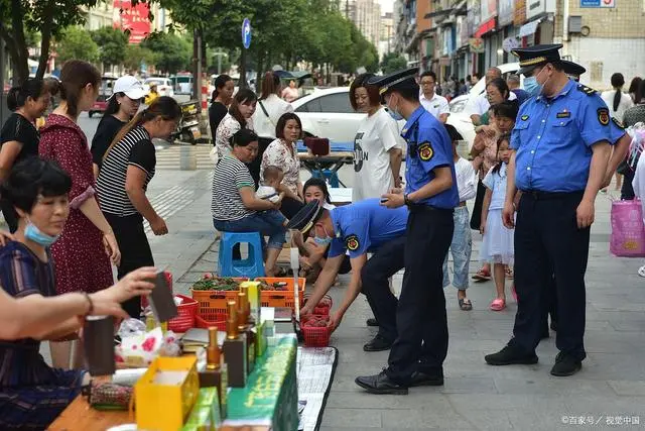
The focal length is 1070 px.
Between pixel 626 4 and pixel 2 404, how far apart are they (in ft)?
78.2

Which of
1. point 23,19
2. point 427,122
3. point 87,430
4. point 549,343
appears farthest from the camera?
point 23,19

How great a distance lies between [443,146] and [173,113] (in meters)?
1.81

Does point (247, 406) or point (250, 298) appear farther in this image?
point (250, 298)

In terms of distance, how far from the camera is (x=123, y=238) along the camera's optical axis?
22.7 feet

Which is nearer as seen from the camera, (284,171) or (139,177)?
(139,177)

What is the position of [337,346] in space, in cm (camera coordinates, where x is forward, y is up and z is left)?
(780, -96, -11)

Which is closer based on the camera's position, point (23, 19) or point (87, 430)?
point (87, 430)

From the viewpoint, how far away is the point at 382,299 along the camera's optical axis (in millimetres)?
7402

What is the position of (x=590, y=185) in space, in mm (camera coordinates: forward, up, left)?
(6660, 189, -1670)

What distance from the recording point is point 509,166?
7.46 m

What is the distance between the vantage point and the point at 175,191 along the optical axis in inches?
710

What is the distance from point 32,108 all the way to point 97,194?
47.7 inches

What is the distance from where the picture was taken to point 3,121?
1773 cm

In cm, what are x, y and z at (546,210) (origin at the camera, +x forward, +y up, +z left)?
(687, 3, -144)

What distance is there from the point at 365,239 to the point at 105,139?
2.19 metres

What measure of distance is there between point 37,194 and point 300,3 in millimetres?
39940

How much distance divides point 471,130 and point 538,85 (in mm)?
14915

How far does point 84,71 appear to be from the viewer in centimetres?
634

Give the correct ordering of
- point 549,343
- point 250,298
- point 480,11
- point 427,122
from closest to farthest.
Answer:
point 250,298
point 427,122
point 549,343
point 480,11

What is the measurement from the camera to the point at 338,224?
23.7 ft

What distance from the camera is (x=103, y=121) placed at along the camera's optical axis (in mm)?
7969

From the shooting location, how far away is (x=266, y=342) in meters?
5.03
